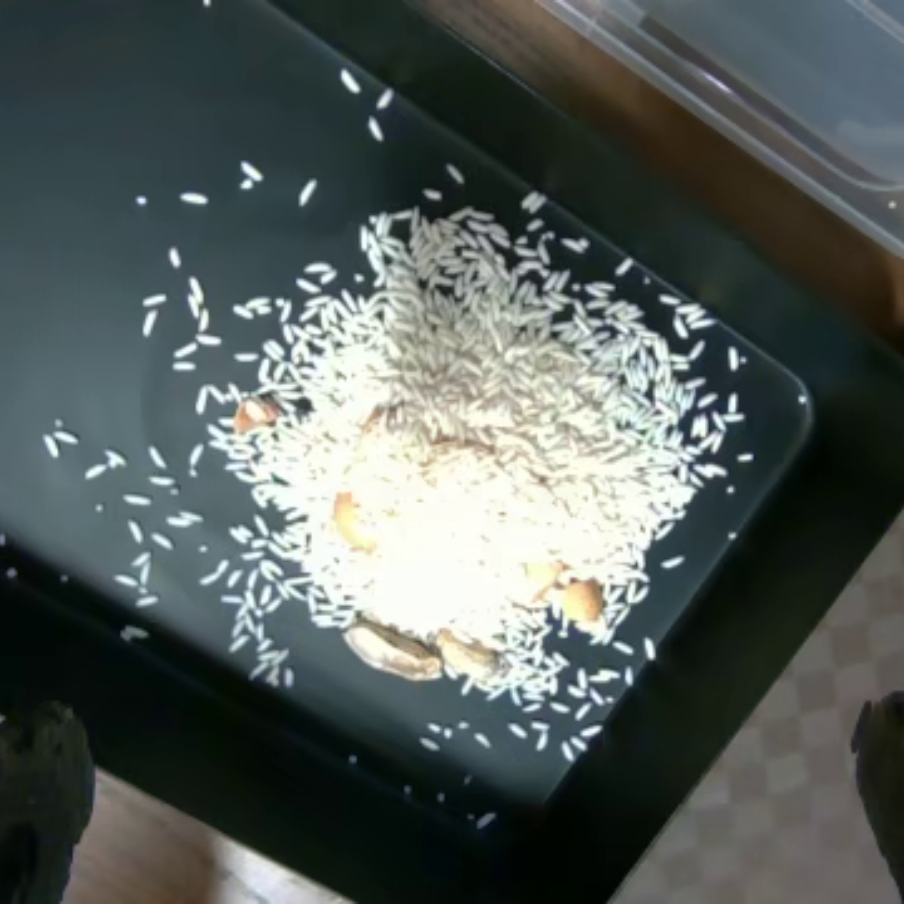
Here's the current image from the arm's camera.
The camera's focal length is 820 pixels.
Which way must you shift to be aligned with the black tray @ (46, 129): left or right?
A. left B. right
A
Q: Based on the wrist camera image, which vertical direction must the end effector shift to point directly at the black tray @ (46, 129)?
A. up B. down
A
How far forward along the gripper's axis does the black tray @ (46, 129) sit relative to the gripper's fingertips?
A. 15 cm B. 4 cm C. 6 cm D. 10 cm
A
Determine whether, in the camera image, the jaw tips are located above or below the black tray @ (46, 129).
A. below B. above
A
